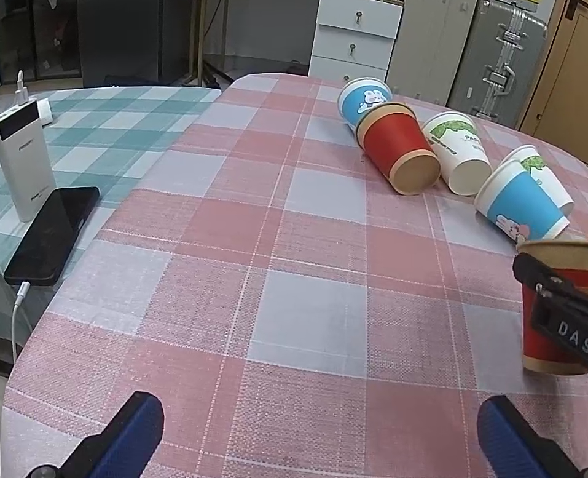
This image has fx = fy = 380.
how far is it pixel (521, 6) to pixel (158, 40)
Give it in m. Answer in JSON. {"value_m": 2.10}
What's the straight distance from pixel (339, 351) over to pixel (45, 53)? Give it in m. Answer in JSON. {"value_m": 3.61}
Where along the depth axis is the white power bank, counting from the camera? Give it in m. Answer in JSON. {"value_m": 0.42}
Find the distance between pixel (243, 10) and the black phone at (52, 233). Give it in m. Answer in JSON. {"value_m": 2.40}
